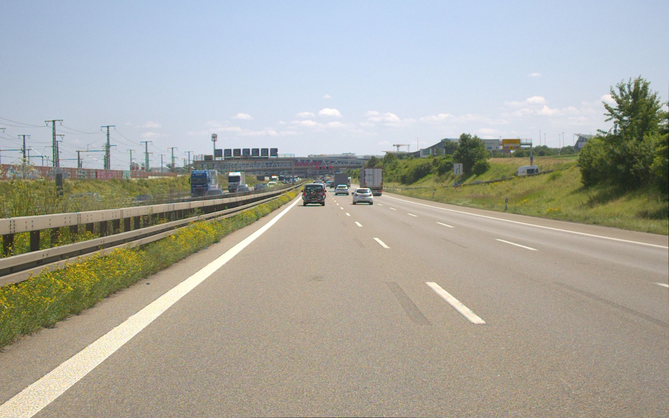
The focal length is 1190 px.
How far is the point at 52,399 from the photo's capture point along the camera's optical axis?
335 inches

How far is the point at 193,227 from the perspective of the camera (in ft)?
91.0

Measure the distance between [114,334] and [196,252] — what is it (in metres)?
13.5

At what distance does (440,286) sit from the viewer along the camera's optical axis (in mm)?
18429

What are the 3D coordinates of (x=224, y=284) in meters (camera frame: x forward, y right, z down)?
(18.53, -1.67, 1.23)

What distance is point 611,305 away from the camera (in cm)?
1549

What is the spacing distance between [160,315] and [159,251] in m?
7.09

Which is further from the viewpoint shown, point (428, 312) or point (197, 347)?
point (428, 312)

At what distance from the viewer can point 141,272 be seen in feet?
60.3

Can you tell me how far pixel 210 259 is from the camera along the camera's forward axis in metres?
24.7

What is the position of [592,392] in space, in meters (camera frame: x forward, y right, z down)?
(9.00, 1.96, 1.40)

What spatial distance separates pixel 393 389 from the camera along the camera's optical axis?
29.7ft

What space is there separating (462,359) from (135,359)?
2.89m

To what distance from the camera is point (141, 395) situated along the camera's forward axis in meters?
8.66

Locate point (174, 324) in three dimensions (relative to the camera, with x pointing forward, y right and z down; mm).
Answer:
(13105, -1733, 1308)

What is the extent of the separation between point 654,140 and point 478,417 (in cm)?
7297

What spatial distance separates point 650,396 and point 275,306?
7190 millimetres

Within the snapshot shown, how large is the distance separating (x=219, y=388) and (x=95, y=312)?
5.64 m

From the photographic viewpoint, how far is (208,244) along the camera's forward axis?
93.2ft

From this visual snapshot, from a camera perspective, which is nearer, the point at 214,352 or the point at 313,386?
the point at 313,386

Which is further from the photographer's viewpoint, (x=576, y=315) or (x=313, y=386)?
(x=576, y=315)

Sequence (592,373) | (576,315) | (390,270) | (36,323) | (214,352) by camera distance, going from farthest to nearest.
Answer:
1. (390,270)
2. (576,315)
3. (36,323)
4. (214,352)
5. (592,373)

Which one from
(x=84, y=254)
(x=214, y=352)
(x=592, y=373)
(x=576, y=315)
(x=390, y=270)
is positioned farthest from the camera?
(x=390, y=270)
